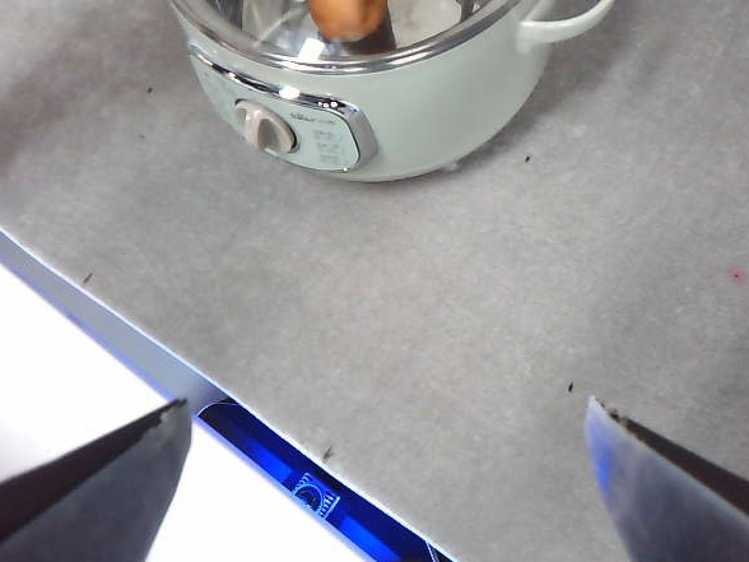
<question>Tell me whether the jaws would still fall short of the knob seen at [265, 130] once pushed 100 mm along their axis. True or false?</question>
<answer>True.</answer>
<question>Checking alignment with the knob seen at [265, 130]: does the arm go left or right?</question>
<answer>Left.</answer>
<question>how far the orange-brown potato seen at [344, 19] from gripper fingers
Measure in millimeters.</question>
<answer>312 mm.</answer>
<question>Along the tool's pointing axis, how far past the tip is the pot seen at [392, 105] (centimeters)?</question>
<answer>22.5 cm.</answer>
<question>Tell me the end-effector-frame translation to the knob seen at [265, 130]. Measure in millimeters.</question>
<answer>Left by 79 mm / up by 45 mm / forward by 237 mm.</answer>
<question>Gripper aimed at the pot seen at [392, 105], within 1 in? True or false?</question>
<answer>False.</answer>
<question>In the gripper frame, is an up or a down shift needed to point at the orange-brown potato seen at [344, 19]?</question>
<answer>Up.</answer>
